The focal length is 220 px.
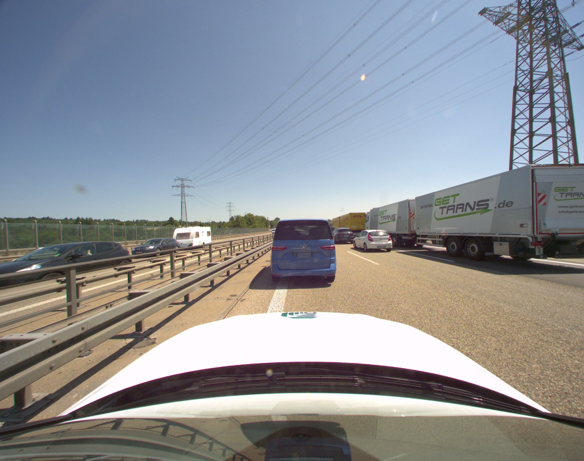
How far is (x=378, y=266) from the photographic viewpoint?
8.79m

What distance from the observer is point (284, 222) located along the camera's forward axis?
6079 mm

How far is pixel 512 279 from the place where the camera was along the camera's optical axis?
6300 mm

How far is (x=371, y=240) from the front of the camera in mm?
14458

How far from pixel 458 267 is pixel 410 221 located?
7609mm

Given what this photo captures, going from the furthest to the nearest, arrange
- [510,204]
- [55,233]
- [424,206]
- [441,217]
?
1. [55,233]
2. [424,206]
3. [441,217]
4. [510,204]

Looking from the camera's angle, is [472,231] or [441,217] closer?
[472,231]

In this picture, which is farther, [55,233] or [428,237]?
[55,233]

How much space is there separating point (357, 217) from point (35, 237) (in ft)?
120

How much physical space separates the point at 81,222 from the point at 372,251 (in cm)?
3035

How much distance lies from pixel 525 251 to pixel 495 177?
3.02m

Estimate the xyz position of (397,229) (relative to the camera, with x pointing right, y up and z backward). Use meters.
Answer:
(8.19, -0.04, -17.60)

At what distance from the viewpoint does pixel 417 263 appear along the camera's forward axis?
31.3 feet

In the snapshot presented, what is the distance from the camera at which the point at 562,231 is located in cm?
754

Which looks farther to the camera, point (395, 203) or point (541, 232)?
point (395, 203)

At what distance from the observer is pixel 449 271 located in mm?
7684

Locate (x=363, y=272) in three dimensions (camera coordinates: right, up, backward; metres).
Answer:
(2.35, -1.50, -7.59)

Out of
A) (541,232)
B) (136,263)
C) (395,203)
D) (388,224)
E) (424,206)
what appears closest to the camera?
(136,263)

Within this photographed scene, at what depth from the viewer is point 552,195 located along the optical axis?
7508 mm

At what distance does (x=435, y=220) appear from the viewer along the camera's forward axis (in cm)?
1282

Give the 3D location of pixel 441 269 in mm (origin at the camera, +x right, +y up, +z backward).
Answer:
(5368, -1458, -8037)

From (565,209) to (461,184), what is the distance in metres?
3.68

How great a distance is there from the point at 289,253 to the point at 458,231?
9807 millimetres
